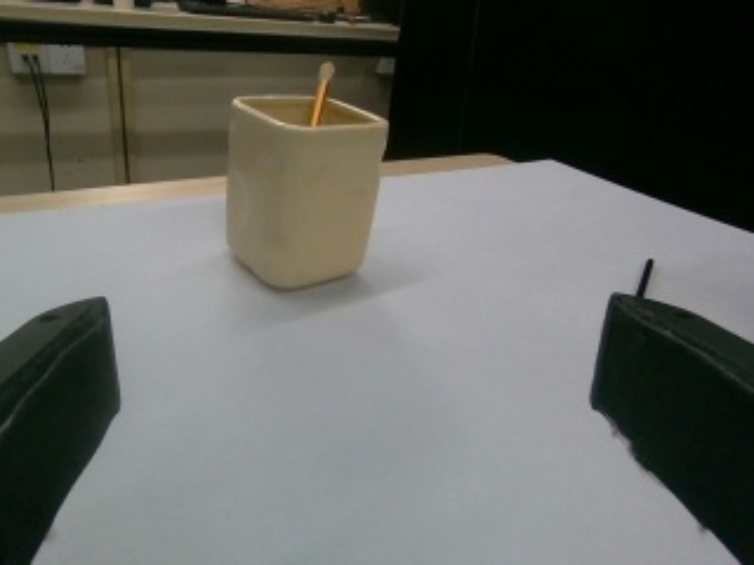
[request] Looking at the beige cup @ [302, 168], how wide is it, in centimetres?
[reply] 9.7 cm.
[request] Find which of the makeup brush and the beige cup @ [302, 168] lies farther from the camera.
[reply] The makeup brush.
